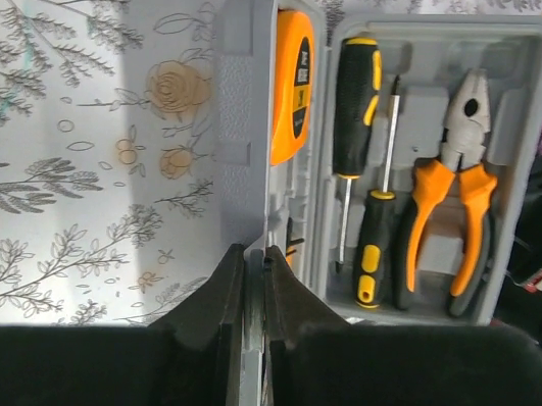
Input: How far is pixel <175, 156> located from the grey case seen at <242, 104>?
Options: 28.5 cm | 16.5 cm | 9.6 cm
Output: 9.6 cm
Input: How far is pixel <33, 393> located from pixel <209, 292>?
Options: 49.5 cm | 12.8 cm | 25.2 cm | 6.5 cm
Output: 6.5 cm
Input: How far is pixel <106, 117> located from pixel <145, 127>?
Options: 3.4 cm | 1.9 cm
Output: 1.9 cm
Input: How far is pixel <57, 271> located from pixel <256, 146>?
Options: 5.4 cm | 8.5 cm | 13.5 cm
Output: 13.5 cm
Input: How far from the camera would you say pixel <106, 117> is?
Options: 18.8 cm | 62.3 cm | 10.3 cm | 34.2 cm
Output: 18.8 cm
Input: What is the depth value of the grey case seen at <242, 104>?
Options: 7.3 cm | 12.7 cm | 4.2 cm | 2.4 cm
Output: 12.7 cm
